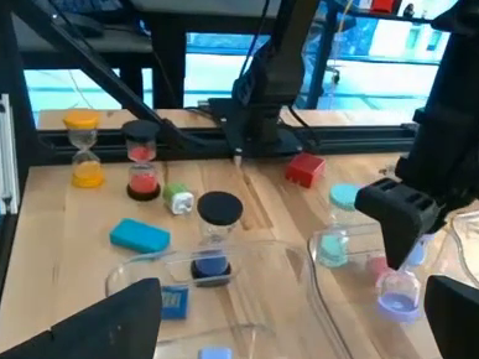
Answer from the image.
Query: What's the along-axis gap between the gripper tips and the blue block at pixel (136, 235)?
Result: 344 mm
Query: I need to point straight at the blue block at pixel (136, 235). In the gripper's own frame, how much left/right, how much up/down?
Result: 164 mm to the left, then 126 mm down
